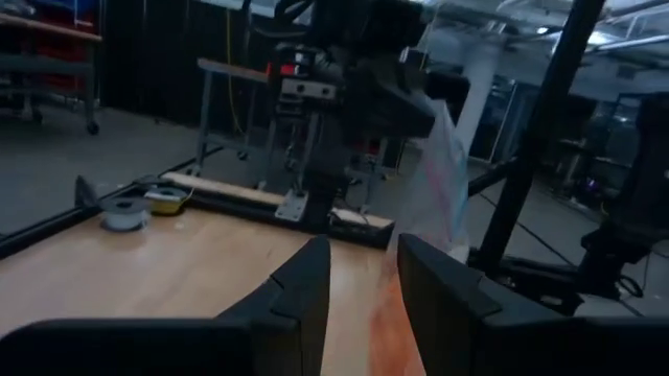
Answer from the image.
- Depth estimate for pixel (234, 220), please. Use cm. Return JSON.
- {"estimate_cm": 66.0}
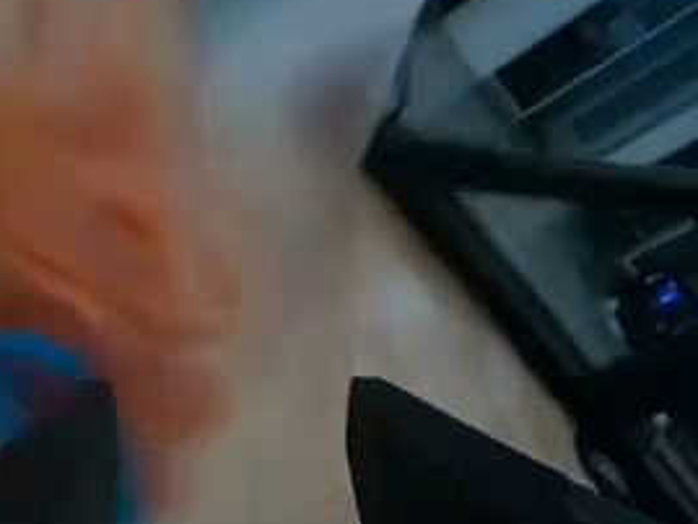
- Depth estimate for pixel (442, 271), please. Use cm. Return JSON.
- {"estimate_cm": 52.5}
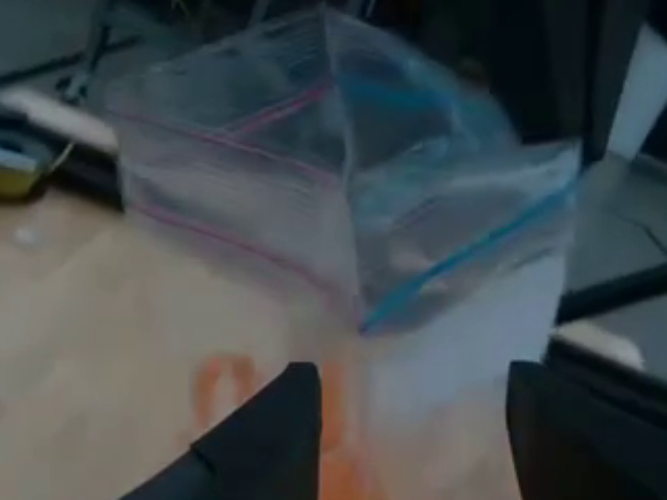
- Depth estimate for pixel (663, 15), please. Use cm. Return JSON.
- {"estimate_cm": 21.9}
